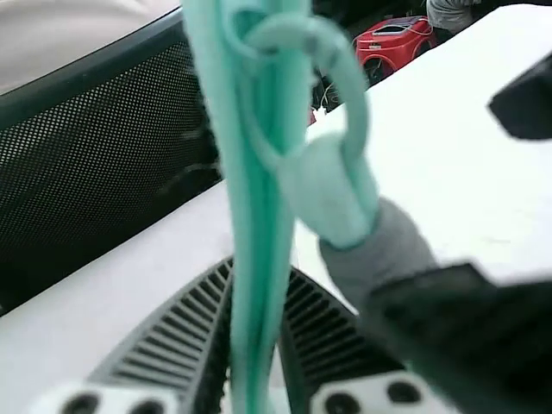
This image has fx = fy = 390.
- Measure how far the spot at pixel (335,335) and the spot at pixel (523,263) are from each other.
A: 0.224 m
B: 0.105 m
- A
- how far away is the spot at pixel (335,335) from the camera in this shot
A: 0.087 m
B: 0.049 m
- A
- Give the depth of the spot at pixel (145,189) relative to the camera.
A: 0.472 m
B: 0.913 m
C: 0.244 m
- A
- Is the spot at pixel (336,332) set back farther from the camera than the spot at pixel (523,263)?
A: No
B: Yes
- A
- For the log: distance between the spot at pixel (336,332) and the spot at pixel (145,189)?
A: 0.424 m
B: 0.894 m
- A
